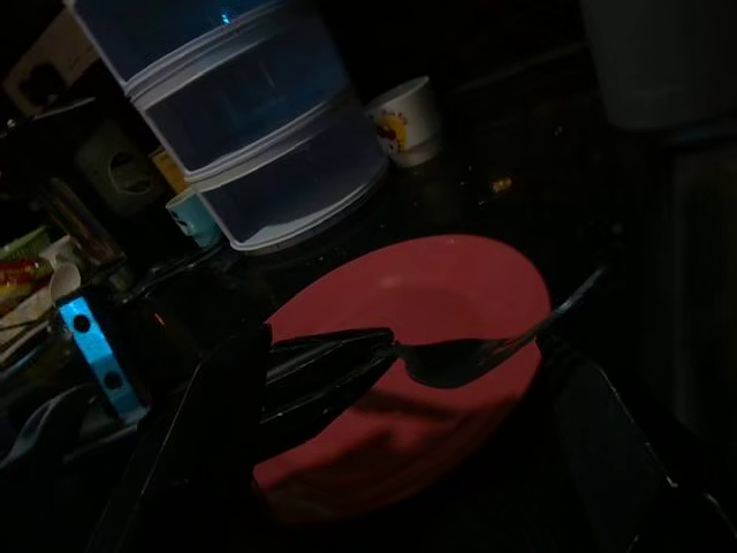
Query: So which is further, point 85,257 or point 479,197?
1: point 479,197
2: point 85,257
Result: 2
Query: Give me the range from the camera to point 514,157.
1: 80.3 cm
2: 26.9 cm
3: 46.5 cm
Result: 3
Query: farther from camera: point 130,466 or point 261,225?
1: point 261,225
2: point 130,466
Result: 1
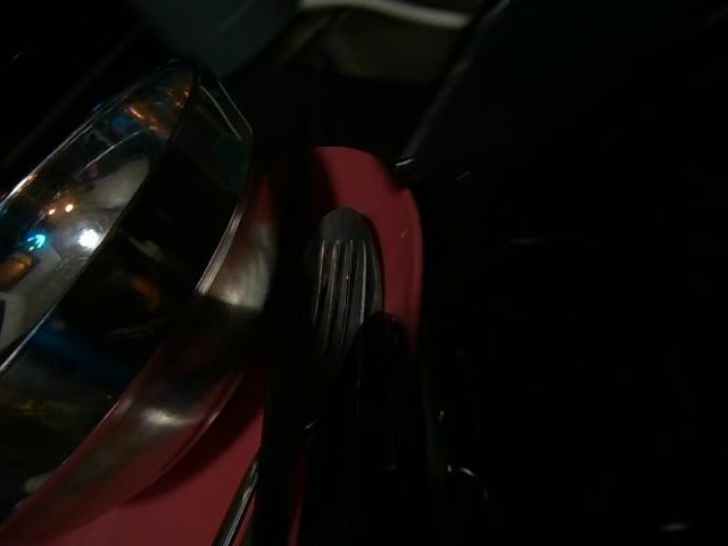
Query: Give me the range from the camera to point 222,410.
1: 110.6 cm
2: 26.7 cm
3: 54.4 cm
4: 13.1 cm
Result: 4
Query: farther from camera: the fork at 338,284 or point 110,437?
1: point 110,437
2: the fork at 338,284
Result: 2
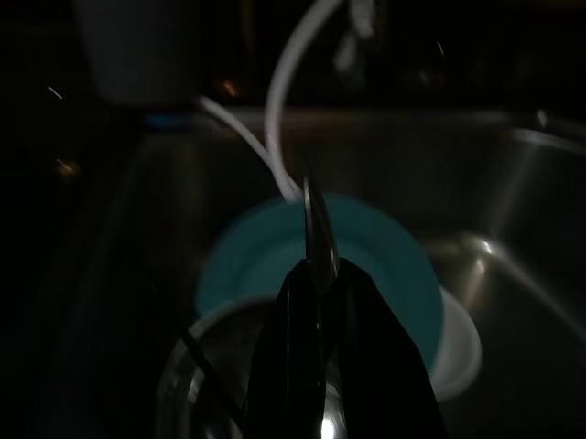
Query: Give me the range from the camera to point 558,123.
1: 24.1 cm
2: 88.5 cm
3: 46.2 cm
4: 12.6 cm
Result: 3
Query: farther from camera: point 491,266 or point 126,73?
1: point 491,266
2: point 126,73
Result: 1
